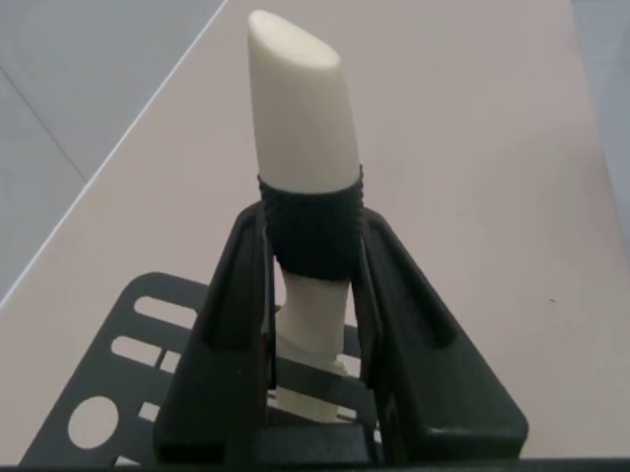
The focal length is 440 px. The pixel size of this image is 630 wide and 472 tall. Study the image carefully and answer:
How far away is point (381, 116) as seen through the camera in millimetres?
559

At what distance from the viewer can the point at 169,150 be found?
588mm

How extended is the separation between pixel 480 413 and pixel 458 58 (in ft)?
2.09

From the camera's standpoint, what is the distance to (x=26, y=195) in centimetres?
47.1

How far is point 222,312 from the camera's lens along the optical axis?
7.7 centimetres

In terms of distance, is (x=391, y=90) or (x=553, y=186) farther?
(x=391, y=90)

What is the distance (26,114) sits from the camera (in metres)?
0.46

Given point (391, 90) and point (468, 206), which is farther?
point (391, 90)

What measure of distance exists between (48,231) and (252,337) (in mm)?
537

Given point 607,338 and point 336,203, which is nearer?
point 336,203

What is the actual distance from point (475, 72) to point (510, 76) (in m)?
0.04

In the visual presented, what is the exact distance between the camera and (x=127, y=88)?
0.61 meters

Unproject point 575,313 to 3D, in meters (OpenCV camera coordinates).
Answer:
(0.204, 0.061, 0.358)

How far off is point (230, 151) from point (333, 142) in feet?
1.67

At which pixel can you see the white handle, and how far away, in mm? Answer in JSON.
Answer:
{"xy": [304, 102], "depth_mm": 72}

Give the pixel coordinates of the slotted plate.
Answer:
[126, 375]

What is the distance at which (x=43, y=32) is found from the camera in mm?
468

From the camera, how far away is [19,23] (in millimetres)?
440

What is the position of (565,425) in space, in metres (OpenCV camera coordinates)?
(0.169, 0.129, 0.306)
